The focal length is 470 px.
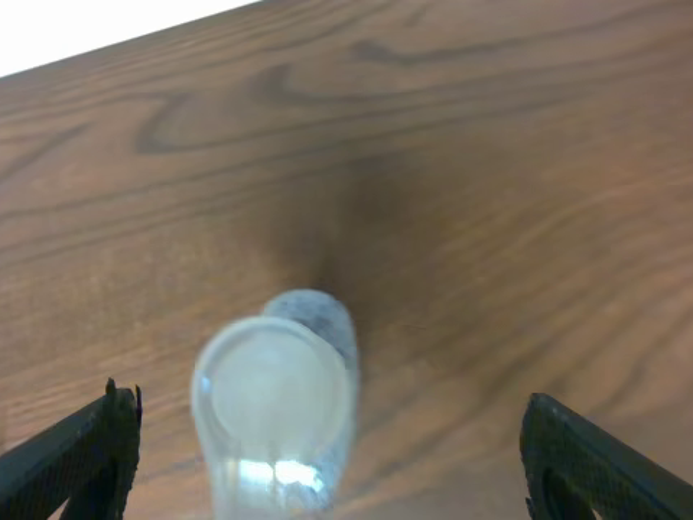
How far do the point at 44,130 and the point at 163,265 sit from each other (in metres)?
0.140

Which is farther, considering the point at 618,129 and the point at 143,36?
the point at 143,36

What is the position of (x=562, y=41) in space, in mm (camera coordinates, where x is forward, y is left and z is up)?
(333, -152, 154)

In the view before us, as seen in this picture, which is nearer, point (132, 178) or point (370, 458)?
point (370, 458)

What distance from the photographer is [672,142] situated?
307mm

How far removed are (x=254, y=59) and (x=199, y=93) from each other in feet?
0.153

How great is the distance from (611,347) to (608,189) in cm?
9.9

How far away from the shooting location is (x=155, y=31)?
0.341 meters

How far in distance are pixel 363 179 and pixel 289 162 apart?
0.165ft

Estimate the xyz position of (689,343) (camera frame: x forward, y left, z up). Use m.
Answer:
(0.269, -0.193, -0.047)

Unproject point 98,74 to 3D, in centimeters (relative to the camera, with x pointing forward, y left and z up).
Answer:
(33.2, 18.1, 13.5)

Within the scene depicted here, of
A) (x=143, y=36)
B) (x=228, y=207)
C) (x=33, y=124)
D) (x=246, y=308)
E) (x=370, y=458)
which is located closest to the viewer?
(x=370, y=458)

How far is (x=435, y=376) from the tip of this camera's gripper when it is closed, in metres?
0.182

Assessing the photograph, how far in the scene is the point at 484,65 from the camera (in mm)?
328

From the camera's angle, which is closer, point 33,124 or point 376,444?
point 376,444

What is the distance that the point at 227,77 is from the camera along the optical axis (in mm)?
329

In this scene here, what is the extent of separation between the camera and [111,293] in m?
0.284

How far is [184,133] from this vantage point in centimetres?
31.6

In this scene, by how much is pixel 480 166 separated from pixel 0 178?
0.322 meters

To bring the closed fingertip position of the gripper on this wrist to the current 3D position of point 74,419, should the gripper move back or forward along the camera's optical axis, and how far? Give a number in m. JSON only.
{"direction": "back", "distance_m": 0.020}

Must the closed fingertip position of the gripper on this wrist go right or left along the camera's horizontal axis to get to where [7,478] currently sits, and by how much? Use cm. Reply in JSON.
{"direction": "left", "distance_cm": 4.1}

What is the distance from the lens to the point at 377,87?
32.5 centimetres

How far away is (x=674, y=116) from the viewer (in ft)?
1.027

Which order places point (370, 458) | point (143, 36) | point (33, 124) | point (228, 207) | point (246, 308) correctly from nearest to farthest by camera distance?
point (370, 458)
point (246, 308)
point (228, 207)
point (33, 124)
point (143, 36)

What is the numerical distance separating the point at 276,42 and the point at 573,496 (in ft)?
1.104

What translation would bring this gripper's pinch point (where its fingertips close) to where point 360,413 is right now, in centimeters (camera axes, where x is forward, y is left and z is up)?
(16.5, -1.1, -5.1)

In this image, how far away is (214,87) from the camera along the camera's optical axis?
1.073 ft
